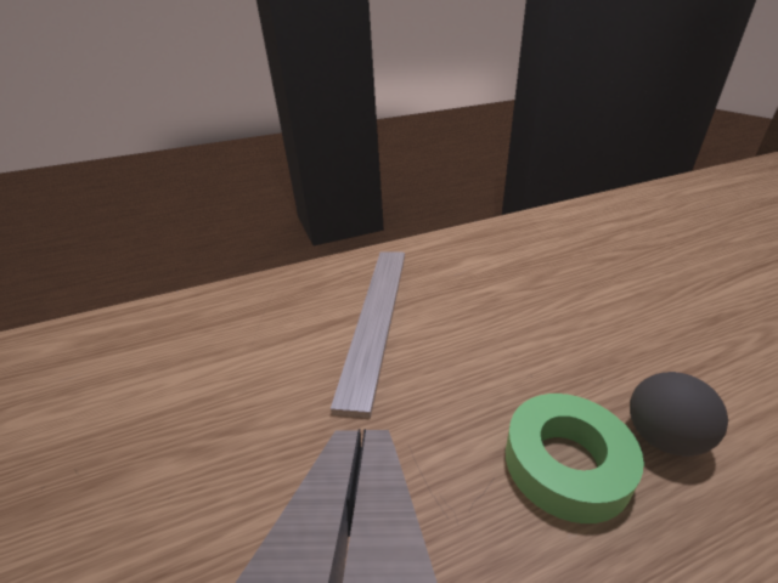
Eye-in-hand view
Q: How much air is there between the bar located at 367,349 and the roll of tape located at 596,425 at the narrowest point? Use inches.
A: about 3.2 inches
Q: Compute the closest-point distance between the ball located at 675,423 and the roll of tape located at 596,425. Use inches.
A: about 0.3 inches
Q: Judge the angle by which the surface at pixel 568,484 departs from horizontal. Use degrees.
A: about 0 degrees
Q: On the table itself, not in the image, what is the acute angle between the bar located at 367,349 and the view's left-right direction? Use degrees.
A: about 82 degrees
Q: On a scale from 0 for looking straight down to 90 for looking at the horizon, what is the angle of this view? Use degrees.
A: about 55 degrees
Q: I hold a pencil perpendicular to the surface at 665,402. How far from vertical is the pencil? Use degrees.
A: about 44 degrees
